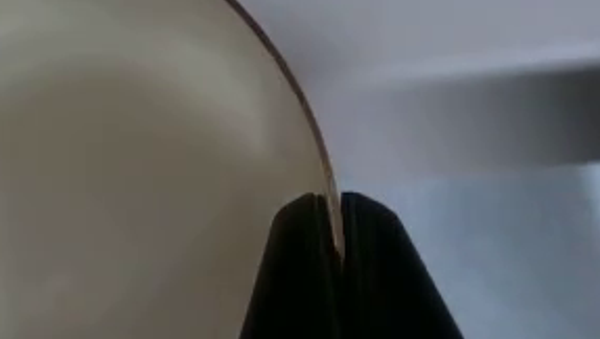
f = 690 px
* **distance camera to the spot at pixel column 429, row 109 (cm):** 54.3
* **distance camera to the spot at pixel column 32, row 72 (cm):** 16.1
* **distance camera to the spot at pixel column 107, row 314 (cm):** 15.5
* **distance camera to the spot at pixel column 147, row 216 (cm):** 15.5
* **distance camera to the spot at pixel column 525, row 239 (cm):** 63.2
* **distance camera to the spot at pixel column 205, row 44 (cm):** 14.9
